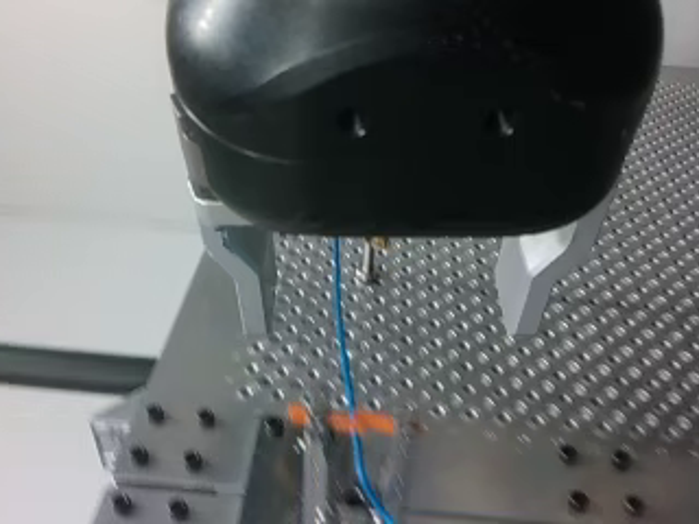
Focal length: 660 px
Seen from the camera, the spot at (599, 391) lies at a depth of 432 millimetres.
Seen from the camera, the spot at (363, 245) lies at a depth of 546 millimetres.
Seen from the camera, the spot at (481, 278) lies at a depth of 524 millimetres.
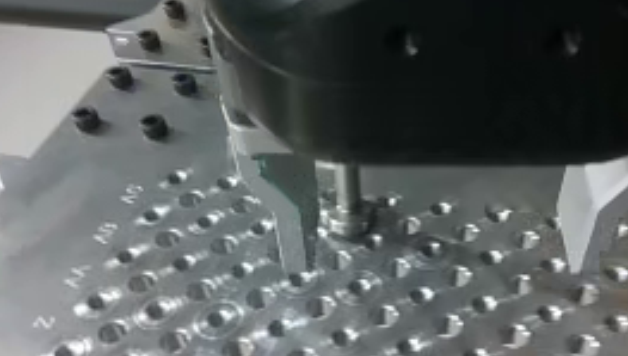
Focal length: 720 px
Seen from the camera, the spot at (142, 316) lies at a depth of 232 millimetres.
Seen from the camera, the spot at (309, 311) lies at a depth of 226 millimetres.
Seen from the camera, the spot at (37, 94) lies at a depth of 1639 millimetres.
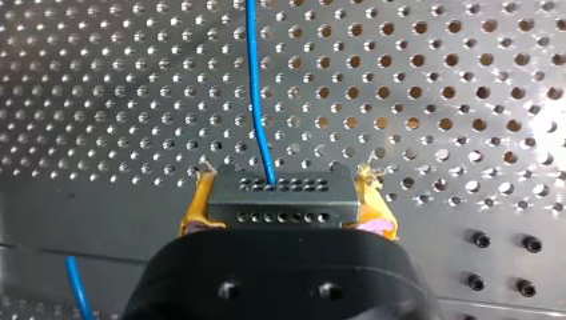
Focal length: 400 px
Seen from the camera, the spot at (67, 156) lies at a depth of 338 millimetres.
Seen from the camera, the spot at (170, 72) lies at a depth of 302 millimetres.
Seen from the camera, the spot at (393, 116) lies at a depth of 266 millimetres.
